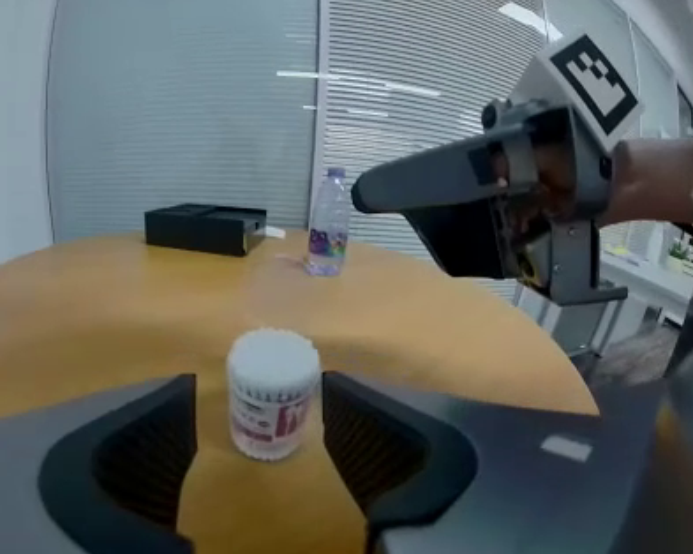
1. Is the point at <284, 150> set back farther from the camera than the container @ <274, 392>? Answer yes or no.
yes
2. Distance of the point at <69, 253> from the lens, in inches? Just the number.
14.8
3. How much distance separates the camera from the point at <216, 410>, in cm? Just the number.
18.4
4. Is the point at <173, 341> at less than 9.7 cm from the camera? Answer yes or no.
no
